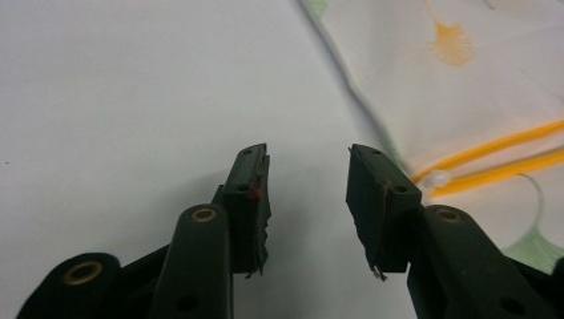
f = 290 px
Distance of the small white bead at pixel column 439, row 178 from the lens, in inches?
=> Looks like 5.7 in.
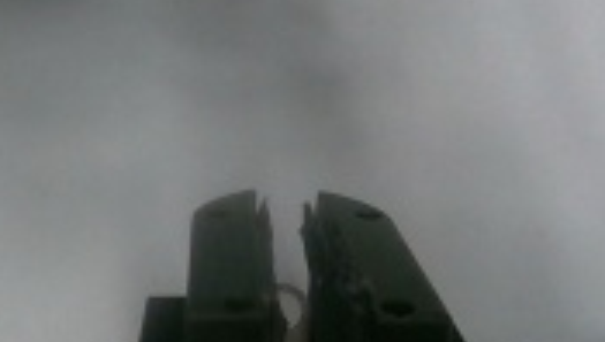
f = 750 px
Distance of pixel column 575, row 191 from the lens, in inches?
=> Looks like 5.7 in.
